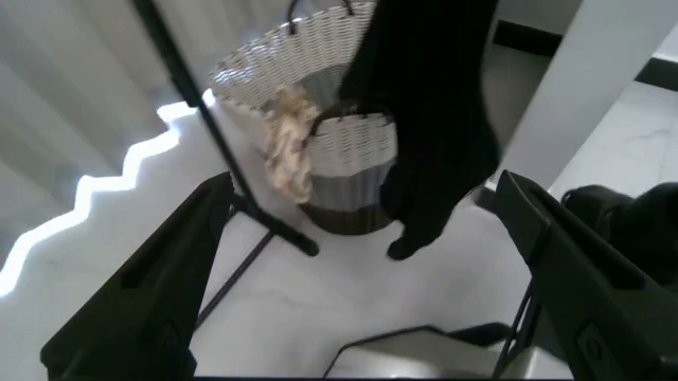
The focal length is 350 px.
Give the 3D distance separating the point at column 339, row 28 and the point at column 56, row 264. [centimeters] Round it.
approx 99 cm

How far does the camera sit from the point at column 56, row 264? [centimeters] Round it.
95 cm, roughly.

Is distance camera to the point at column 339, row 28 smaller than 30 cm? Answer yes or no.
No.

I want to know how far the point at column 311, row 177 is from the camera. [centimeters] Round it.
It's 68 cm away.

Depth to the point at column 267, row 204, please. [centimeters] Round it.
That's 103 cm.

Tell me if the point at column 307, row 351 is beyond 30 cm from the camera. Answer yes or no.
Yes.

